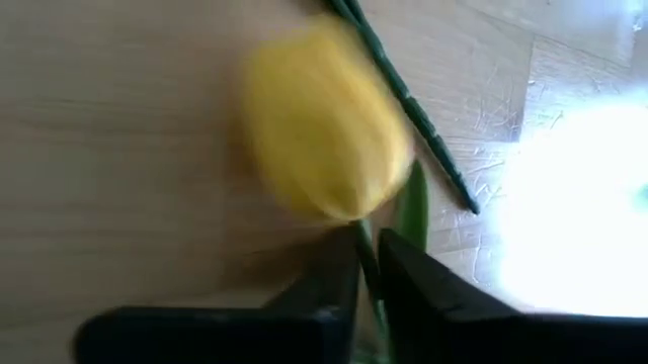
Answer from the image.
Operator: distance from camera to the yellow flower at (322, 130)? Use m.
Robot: The camera is 0.078 m from the yellow flower at (322, 130).
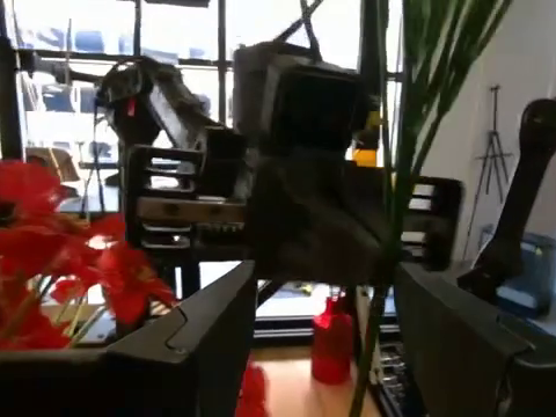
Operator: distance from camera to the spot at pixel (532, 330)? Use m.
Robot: The camera is 0.063 m from the spot at pixel (532, 330).
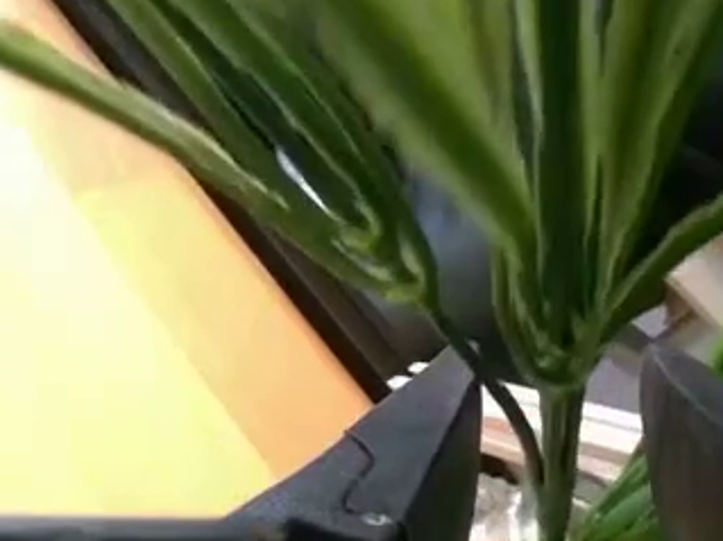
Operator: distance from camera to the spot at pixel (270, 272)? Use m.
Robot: The camera is 0.315 m from the spot at pixel (270, 272).
